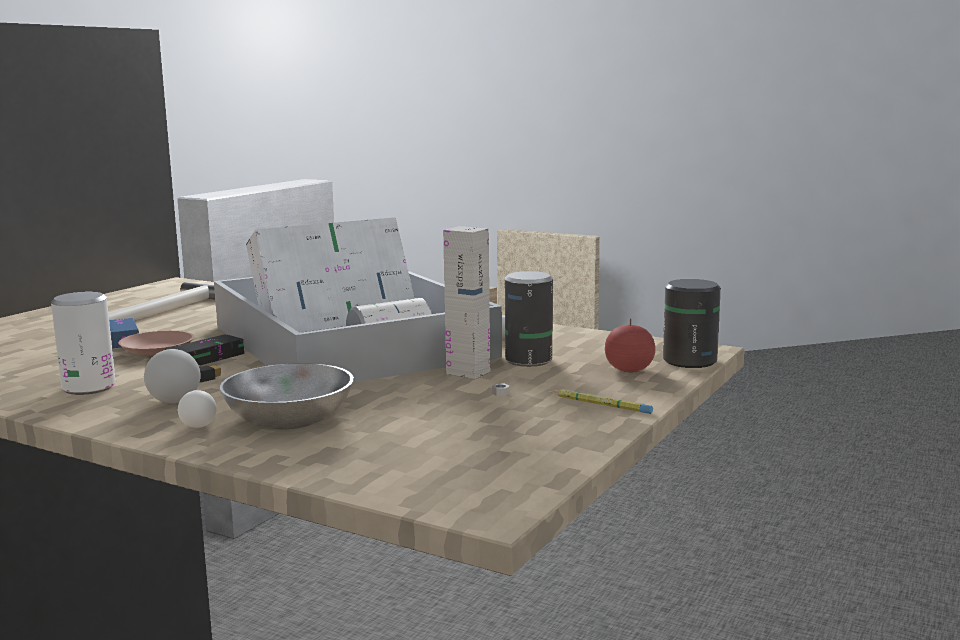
Can you tell how far the pencil @ column 604, row 401 is from the camera? Reply in plain English.
118 centimeters.

What's the range from the camera to the bowl @ column 287, row 388? Reply in plain English.
Depth: 120 centimeters.

State how much farther from the camera the point at column 606, row 305 is than the point at column 235, row 345. Reply in plain English.
Approximately 290 centimeters.

Depth to the ball @ column 197, row 409, please. Reply in plain English.
The camera is 110 centimeters from the ball @ column 197, row 409.

Report the depth value at the point at column 366, row 482. Reply in plain English.
97 centimeters or so.

Distance from camera to the point at column 523, row 48: does it exceed 900 centimeters? Return a boolean.
False

